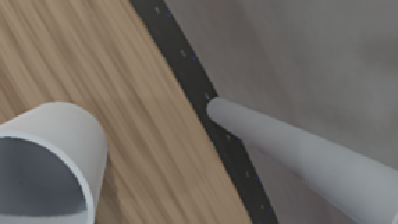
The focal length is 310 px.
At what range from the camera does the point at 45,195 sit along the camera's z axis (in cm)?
21.0

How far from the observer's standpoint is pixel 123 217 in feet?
0.80

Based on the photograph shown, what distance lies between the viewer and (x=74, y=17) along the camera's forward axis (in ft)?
0.69

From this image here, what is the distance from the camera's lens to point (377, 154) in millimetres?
384

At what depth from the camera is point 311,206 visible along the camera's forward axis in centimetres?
77.8

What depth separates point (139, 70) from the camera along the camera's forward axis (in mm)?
228

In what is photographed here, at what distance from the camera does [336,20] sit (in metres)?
0.33
